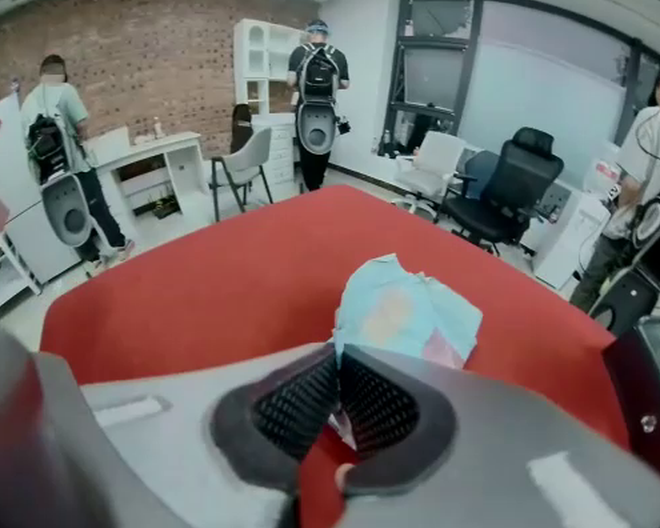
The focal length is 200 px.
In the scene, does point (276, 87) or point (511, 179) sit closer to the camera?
point (511, 179)

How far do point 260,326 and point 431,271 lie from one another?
0.745ft

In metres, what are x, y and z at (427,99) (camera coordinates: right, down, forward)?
(1.202, -2.019, 1.876)

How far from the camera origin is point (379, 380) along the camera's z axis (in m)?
0.082

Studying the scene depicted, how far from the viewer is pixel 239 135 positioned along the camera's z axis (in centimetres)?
194.7

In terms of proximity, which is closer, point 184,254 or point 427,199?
point 184,254

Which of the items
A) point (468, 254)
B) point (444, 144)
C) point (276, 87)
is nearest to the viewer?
point (468, 254)

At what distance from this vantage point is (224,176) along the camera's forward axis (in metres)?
1.393

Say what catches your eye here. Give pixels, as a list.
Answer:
- crumpled pale-blue wrapper [411, 311]

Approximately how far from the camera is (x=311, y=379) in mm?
89

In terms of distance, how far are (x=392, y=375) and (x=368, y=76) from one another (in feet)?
9.719

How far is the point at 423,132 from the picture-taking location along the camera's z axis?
6.998 ft

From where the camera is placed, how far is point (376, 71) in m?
1.764

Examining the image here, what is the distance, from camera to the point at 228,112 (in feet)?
6.212

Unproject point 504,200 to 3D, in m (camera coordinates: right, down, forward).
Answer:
(1.364, -0.472, 1.223)

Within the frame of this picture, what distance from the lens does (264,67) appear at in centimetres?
159.2

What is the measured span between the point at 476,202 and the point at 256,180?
2310 millimetres

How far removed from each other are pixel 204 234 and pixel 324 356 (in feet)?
0.959
